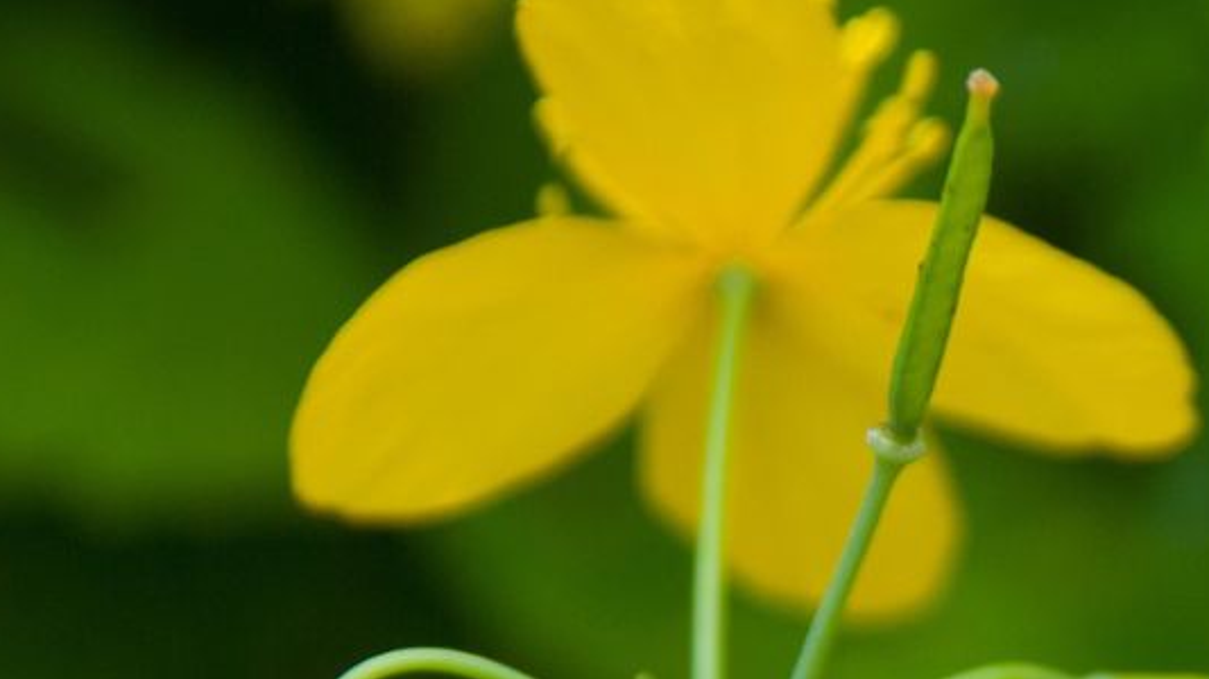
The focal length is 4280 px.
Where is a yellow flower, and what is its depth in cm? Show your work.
Pixel: (639, 297)
Endpoints: (379, 288), (1169, 329)
Size in the image = √((1169 − 379)² + (329 − 288)²) = 791 px
Real size ≈ 2.2 cm
Distance = focal length × real size / size in the image = 4280 × 2.2 / 791 = 11.9 cm
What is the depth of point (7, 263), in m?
0.21
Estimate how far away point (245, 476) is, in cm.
21.1
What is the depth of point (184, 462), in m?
0.21
